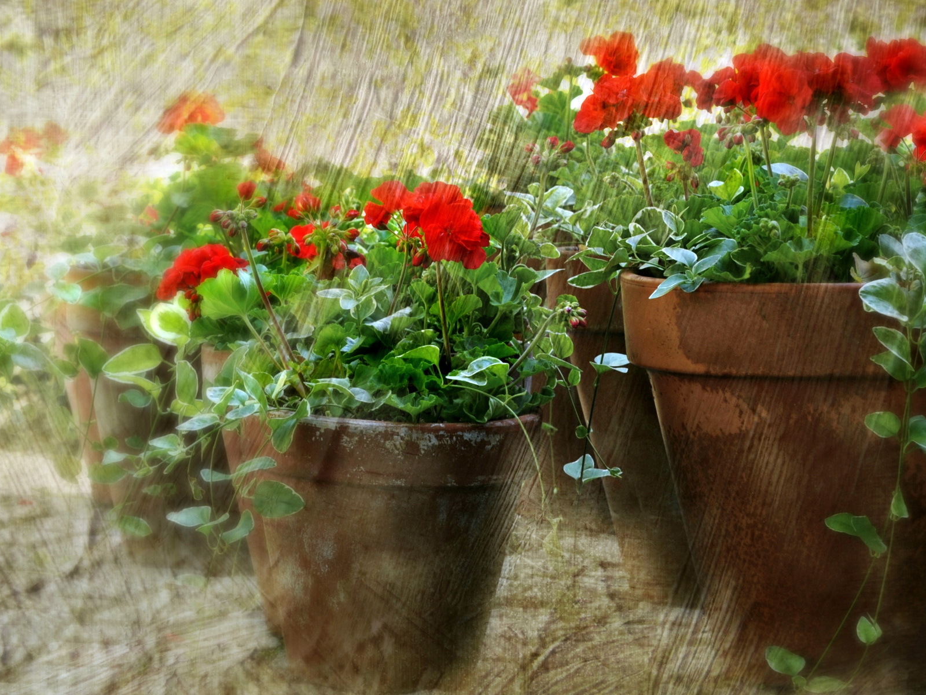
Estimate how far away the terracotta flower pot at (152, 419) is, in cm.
307.3
